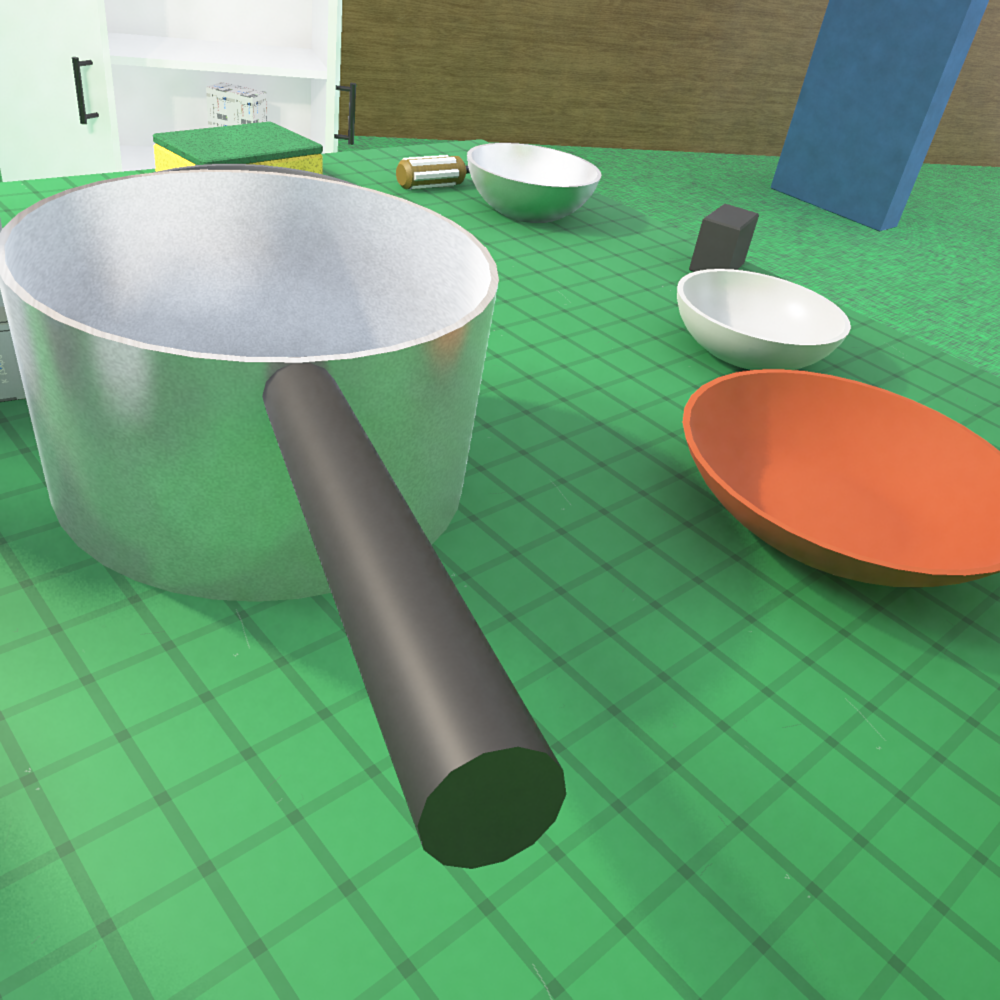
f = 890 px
1. What's the z-distance of the block at (724, 239) from the camera? Use millimetres.
About 606mm
2. What's the z-distance of the bowl at (849, 476) from the camera? Use millimetres.
About 426mm
3. What's the z-distance of the screwdriver at (431, 172) from the camera? Use millimetres.
About 678mm
4. What's the z-distance of the spot at (412, 526) from the camera? Use millimetres.
About 177mm
5. What's the z-distance of the spot at (897, 807) from the camera? Use millimetres.
About 278mm
6. What's the z-distance of the spot at (539, 817) from the camera? Use millimetres.
About 128mm
7. camera to the spot at (783, 453) distance pls
Use millimetres.
About 431mm
8. Can you measure the bowl at (849, 476) to the spot at (412, 526)? Use millimetres.
About 310mm
